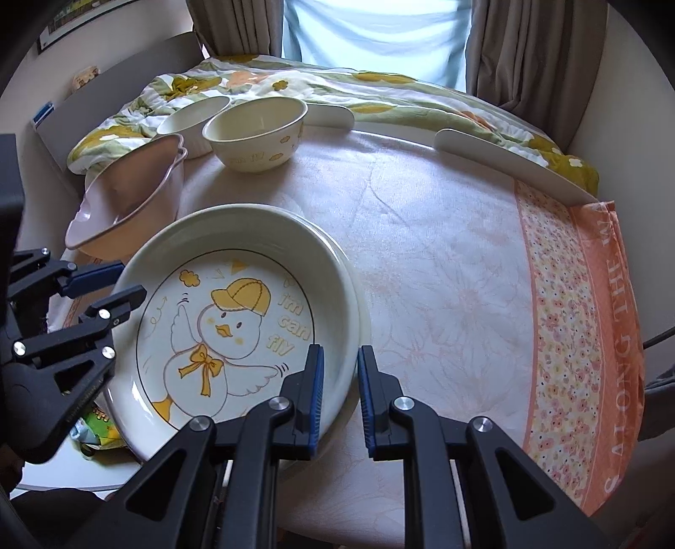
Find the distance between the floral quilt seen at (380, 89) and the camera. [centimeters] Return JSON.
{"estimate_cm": 74.8}
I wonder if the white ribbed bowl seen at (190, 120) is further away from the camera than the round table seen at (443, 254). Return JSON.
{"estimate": true}
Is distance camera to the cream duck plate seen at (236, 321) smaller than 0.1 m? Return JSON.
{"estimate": false}
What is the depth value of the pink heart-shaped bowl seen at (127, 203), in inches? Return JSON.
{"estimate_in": 9.4}
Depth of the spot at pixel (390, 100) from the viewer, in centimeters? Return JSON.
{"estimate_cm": 70.9}
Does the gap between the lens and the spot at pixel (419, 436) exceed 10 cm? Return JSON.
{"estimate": false}
